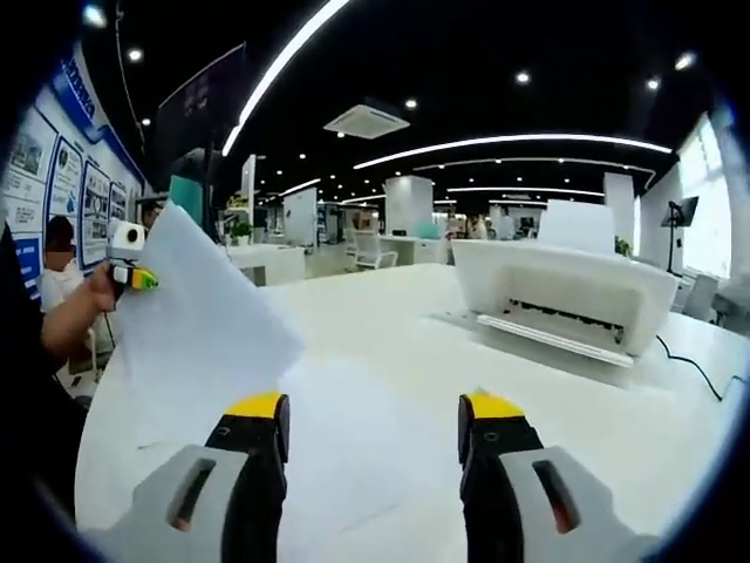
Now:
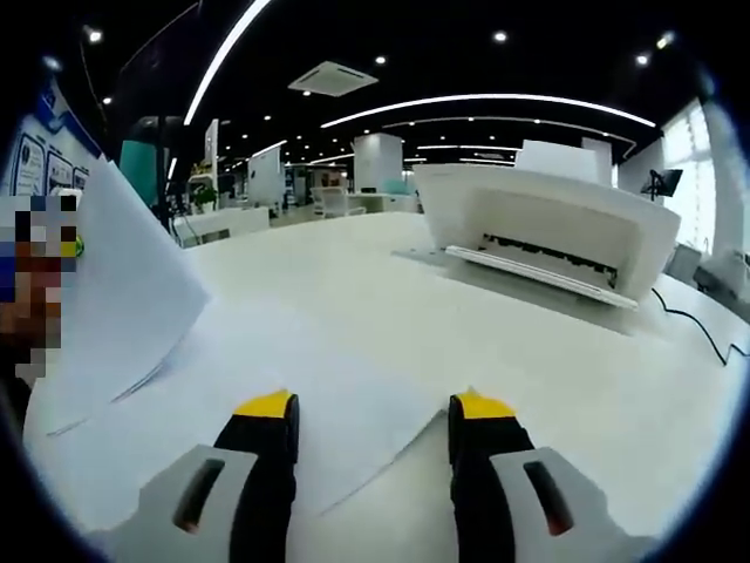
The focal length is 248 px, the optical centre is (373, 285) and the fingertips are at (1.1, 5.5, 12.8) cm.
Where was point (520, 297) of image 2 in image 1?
[537, 359]
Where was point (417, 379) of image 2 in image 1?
[449, 425]
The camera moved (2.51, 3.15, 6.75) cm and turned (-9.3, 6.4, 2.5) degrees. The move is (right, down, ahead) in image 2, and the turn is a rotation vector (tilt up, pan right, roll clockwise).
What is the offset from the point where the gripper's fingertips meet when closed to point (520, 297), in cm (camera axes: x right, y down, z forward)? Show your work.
Match in image 1: (537, 359)
Lens distortion: too large to triangulate
Estimated depth ~ 24.8 cm
Right of the camera ~ 16.9 cm
Down from the camera ~ 1.4 cm
From the fingertips = (right, down, depth) - fingertips = (16.9, 1.4, 24.8) - (1.1, 5.5, 12.8) = (15.8, -4.1, 12.0) cm
Between the fingers? no
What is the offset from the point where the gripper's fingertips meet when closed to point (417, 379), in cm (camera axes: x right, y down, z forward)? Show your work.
Match in image 1: (449, 425)
Lens distortion: too large to triangulate
Estimated depth ~ 14.1 cm
Right of the camera ~ 2.7 cm
Down from the camera ~ 5.7 cm
From the fingertips = (right, down, depth) - fingertips = (2.7, 5.7, 14.1) - (1.1, 5.5, 12.8) = (1.6, 0.2, 1.3) cm
Between the fingers? maybe
